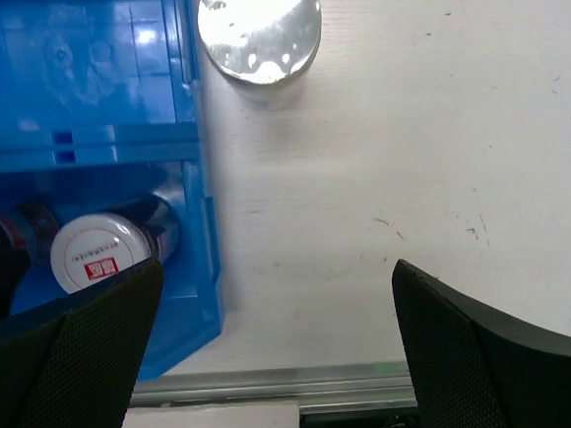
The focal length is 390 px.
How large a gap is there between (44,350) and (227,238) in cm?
26.8

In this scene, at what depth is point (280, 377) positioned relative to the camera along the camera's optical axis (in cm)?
37.4

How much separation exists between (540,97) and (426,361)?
0.322m

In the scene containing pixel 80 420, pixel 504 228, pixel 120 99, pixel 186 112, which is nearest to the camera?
pixel 80 420

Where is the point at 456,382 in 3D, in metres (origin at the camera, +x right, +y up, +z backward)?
(0.041, -0.040, -0.090)

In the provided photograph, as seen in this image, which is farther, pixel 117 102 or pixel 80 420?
pixel 117 102

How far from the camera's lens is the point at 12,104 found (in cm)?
32.2

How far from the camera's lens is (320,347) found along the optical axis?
36.9cm

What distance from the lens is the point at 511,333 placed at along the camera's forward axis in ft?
0.256

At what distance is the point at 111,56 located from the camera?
12.52 inches

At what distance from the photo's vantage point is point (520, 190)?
1.136ft

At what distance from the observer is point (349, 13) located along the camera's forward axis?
1.042 feet

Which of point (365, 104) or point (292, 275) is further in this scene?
point (292, 275)

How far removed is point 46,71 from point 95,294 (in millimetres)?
292

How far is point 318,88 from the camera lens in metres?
0.327

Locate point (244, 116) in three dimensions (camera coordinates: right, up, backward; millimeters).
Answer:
(-35, 82, -330)

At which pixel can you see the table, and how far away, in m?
(420, 132), 0.335 m

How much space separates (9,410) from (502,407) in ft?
0.301
